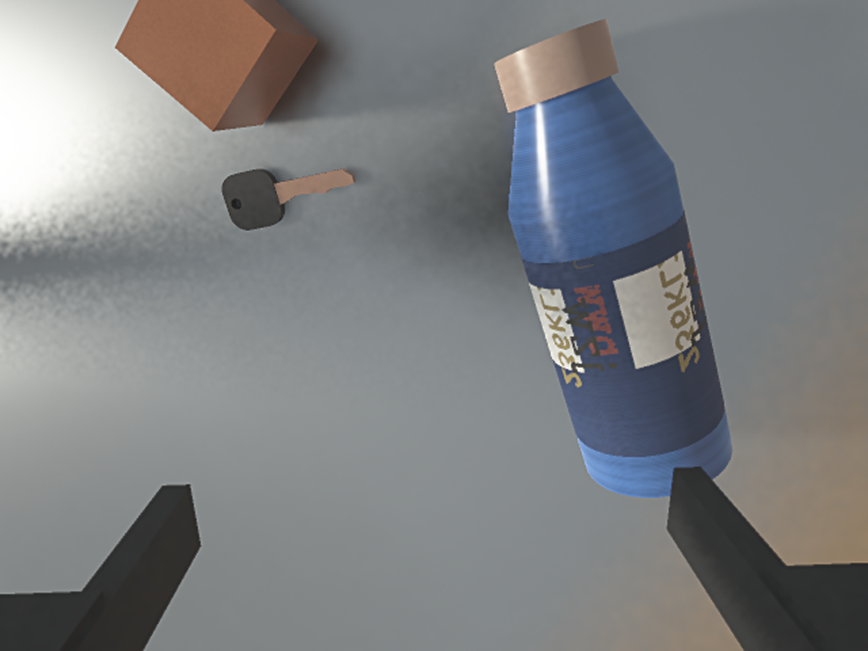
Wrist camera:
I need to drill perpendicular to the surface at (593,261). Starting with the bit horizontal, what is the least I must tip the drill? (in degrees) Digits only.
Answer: 80
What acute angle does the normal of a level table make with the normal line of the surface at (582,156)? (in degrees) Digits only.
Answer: 22
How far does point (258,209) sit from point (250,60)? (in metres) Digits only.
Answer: 0.057
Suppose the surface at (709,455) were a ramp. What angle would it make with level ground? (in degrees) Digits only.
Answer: 36
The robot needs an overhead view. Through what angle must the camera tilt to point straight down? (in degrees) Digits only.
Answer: 24
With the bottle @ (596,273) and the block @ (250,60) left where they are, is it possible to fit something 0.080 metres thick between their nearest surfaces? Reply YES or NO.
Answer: NO.
